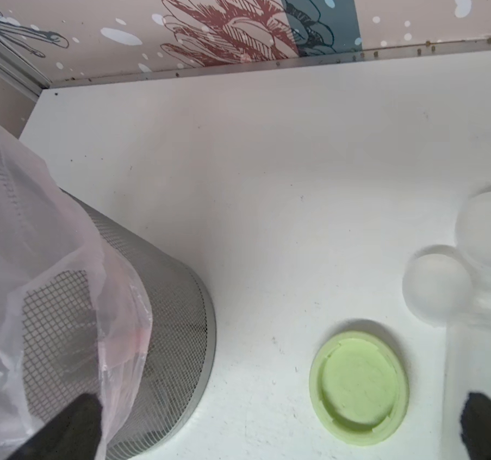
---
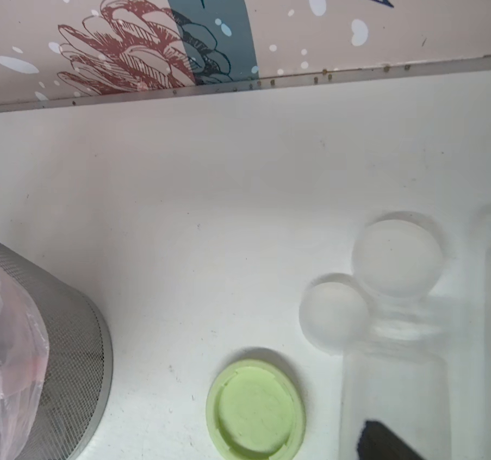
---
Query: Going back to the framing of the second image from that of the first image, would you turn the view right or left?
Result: right
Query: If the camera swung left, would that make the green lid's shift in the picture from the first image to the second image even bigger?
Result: no
